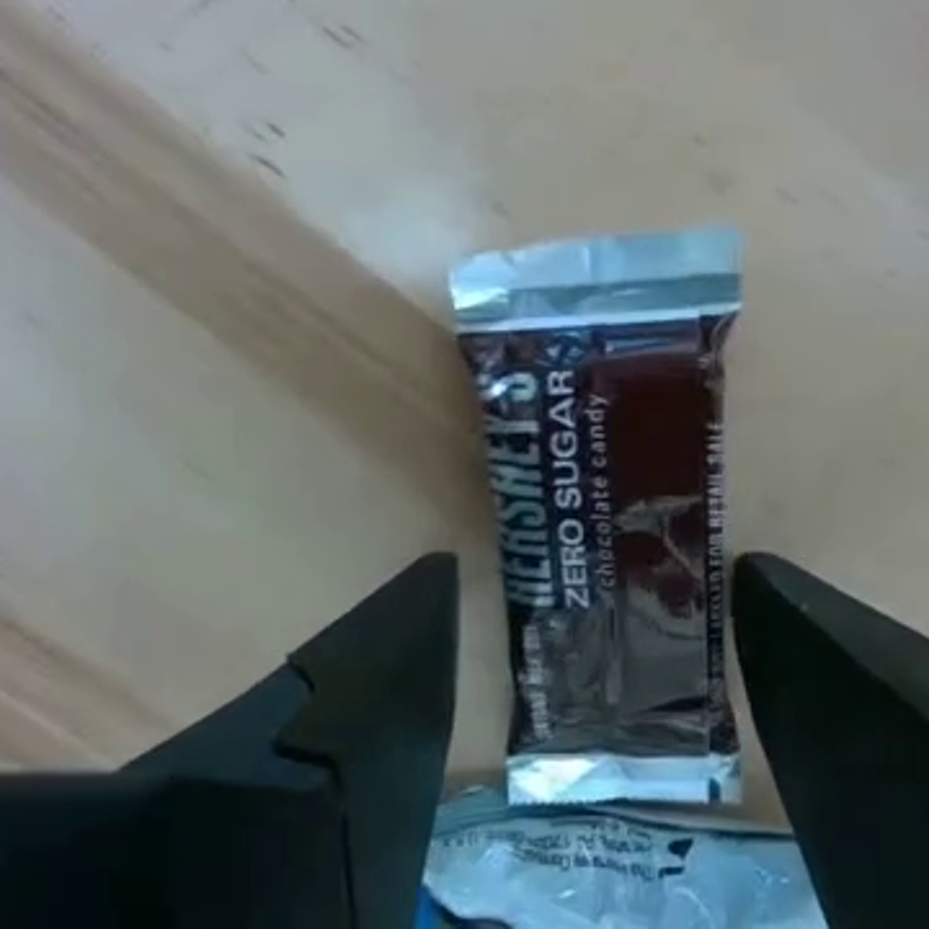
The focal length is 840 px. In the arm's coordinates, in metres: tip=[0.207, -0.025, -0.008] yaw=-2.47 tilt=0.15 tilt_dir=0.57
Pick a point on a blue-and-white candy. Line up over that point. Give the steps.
Blue-and-white candy: pixel (584, 865)
Where the gripper would land: (621, 602)
Gap right in the image ≈ -0.003 m
Gap up in the image ≈ -0.036 m
Image right, in the arm's axes = (cos(yaw), sin(yaw)) = (cos(-2.47), sin(-2.47)) = (-0.783, -0.622)
Image up, in the arm's axes = (-sin(yaw), cos(yaw)) = (0.622, -0.783)
Move = gap right × image right + gap up × image up = -0.003 × (-0.783, -0.622) + (-0.036) × (0.622, -0.783) = (-0.020, 0.030) m
Goal = tip + move = (0.207, -0.025) + (-0.020, 0.030) = (0.187, 0.005) m
Distance to move = √((-0.020)² + 0.030²) = 0.036 m
Lined up before moving (within 0.02 m)? 0.036 ≥ 0.02, so no
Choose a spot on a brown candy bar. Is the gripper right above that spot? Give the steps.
Brown candy bar: pixel (599, 530)
Where the gripper would land: (621, 602)
Gap right in the image ≈ -0.003 m
Gap up in the image ≈ 0.012 m
Image right, in the arm's axes = (cos(yaw), sin(yaw)) = (cos(-2.47), sin(-2.47)) = (-0.783, -0.622)
Image up, in the arm's axes = (-sin(yaw), cos(yaw)) = (0.622, -0.783)
Move = gap right × image right + gap up × image up = -0.003 × (-0.783, -0.622) + 0.012 × (0.622, -0.783) = (0.010, -0.008) m
Goal = tip + move = (0.207, -0.025) + (0.010, -0.008) = (0.217, -0.033) m
Distance to move = √(0.010² + (-0.008)²) = 0.013 m
Lined up (within 0.02 m)? 0.013 < 0.02, so yes
